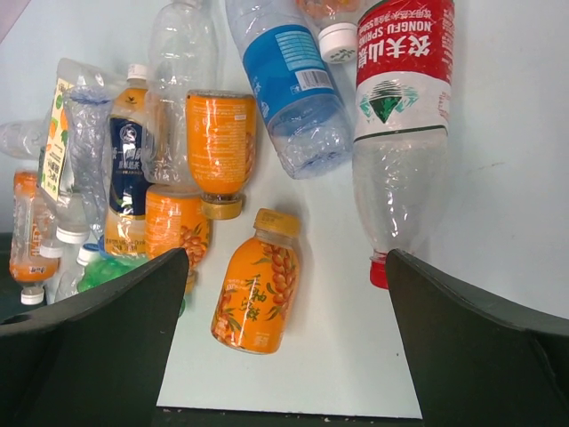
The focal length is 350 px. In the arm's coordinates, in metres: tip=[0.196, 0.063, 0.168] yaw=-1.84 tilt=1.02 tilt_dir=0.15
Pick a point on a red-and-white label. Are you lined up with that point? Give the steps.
Red-and-white label: at (405, 36)
Spot straight below the gripper: (377, 240)
Error right in the picture ~ 0.027 m
Error up in the picture ~ 0.125 m
Picture right, in the arm's axes = (cos(yaw), sin(yaw)) = (cos(-1.84), sin(-1.84)) = (-0.266, -0.964)
Picture up, in the arm's axes = (-sin(yaw), cos(yaw)) = (0.964, -0.266)
Move = error right * picture right + error up * picture up = 0.027 * (-0.266, -0.964) + 0.125 * (0.964, -0.266) = (0.113, -0.059) m
New position = tip + move = (0.196, 0.063) + (0.113, -0.059) = (0.309, 0.004) m
Distance to move = sqrt(0.113**2 + (-0.059)**2) = 0.127 m
Lined up (within 0.02 m)? 0.127 >= 0.02, so no
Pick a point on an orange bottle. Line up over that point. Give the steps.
Orange bottle: at (263, 270)
Spot straight below the gripper: (377, 240)
Error right in the picture ~ -0.094 m
Error up in the picture ~ -0.028 m
Picture right, in the arm's axes = (cos(yaw), sin(yaw)) = (cos(-1.84), sin(-1.84)) = (-0.266, -0.964)
Picture up, in the arm's axes = (-sin(yaw), cos(yaw)) = (0.964, -0.266)
Move = error right * picture right + error up * picture up = -0.094 * (-0.266, -0.964) + (-0.028) * (0.964, -0.266) = (-0.002, 0.098) m
New position = tip + move = (0.196, 0.063) + (-0.002, 0.098) = (0.194, 0.161) m
Distance to move = sqrt((-0.002)**2 + 0.098**2) = 0.098 m
Lined up before moving (within 0.02 m)? 0.098 >= 0.02, so no
